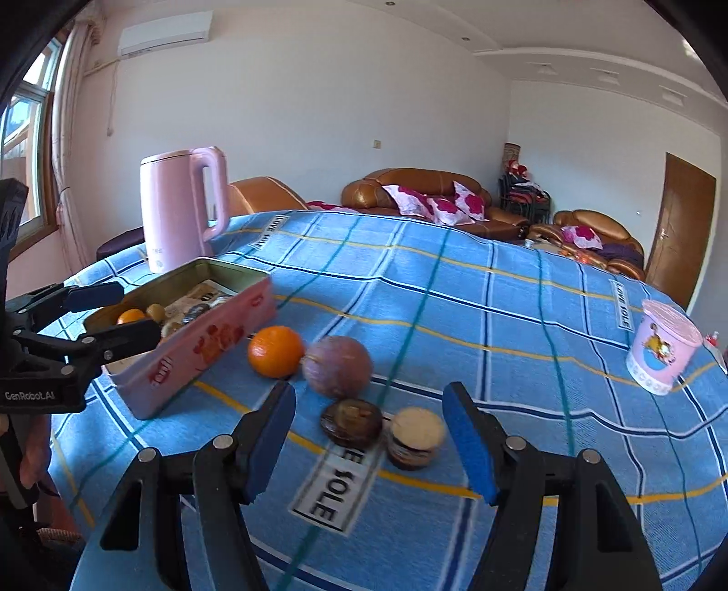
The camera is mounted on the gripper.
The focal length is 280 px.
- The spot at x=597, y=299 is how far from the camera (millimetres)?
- 312 millimetres
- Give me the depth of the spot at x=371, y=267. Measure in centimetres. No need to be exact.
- 39 centimetres
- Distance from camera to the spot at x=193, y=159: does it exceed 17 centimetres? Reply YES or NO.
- YES
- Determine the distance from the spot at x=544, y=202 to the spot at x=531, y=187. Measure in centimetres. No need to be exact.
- 28 centimetres
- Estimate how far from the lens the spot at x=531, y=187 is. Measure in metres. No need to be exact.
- 3.06 metres
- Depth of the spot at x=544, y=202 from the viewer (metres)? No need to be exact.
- 3.11 metres
